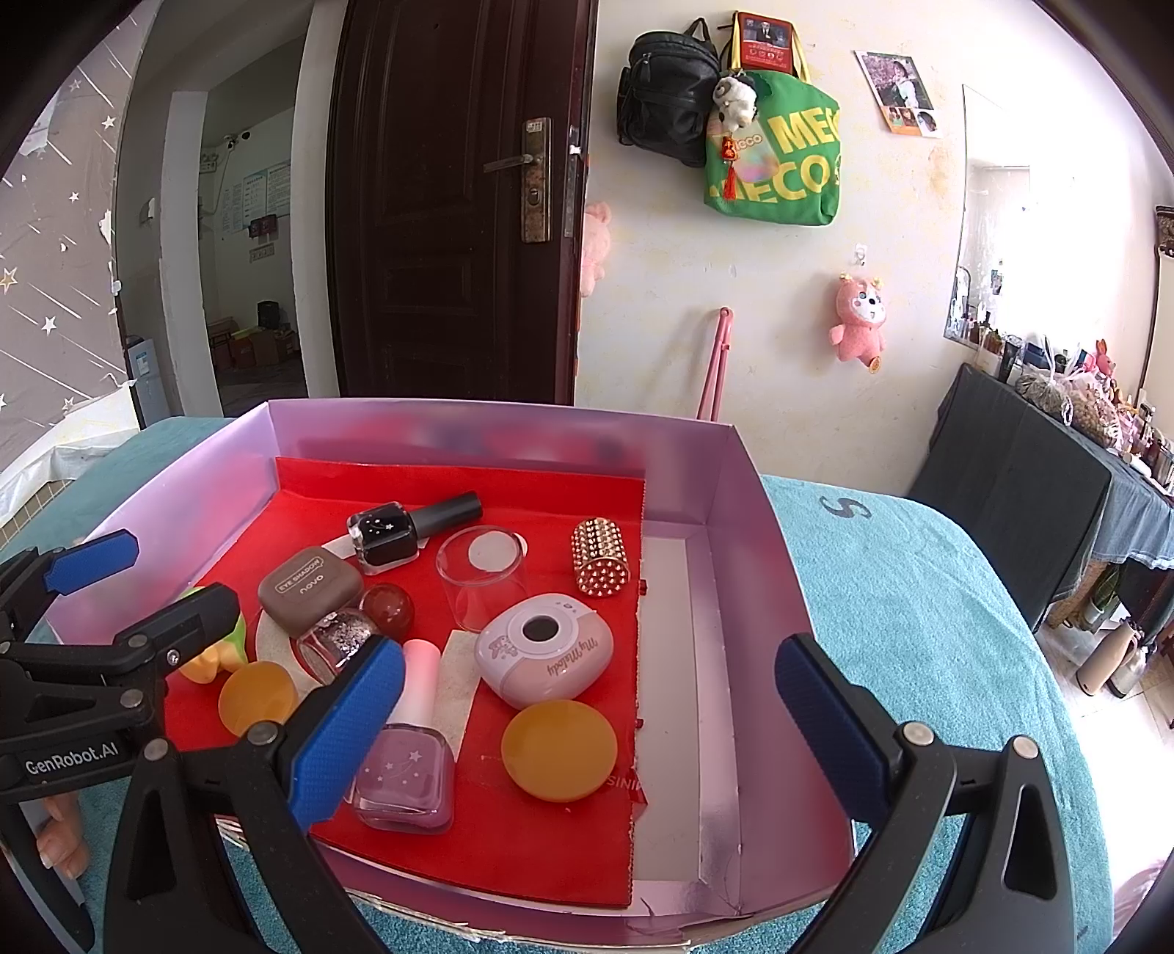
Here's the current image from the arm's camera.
Query: Suppose a person claims the pink nail polish bottle at <401, 789> is closer to the lens than the gold studded cylinder at <596, 544>. Is that person wrong or right?
Result: right
Query: Which would a lidar pulse from the camera bounce back from later: the pink nail polish bottle at <401, 789> or the gold studded cylinder at <596, 544>?
Result: the gold studded cylinder
Query: Would turning the camera right swing it away from or toward the pink nail polish bottle at <401, 789>?
Result: away from
Query: If the pink nail polish bottle at <401, 789> were shoved sideways into the gold studded cylinder at <596, 544>, which side of the pink nail polish bottle at <401, 789> would take the hit, left or right, as the camera sees it?
Result: right
Query: Which of the gold studded cylinder at <596, 544> or the pink nail polish bottle at <401, 789> would a wiper moving downward from the image's top border reach sooner?
Result: the gold studded cylinder
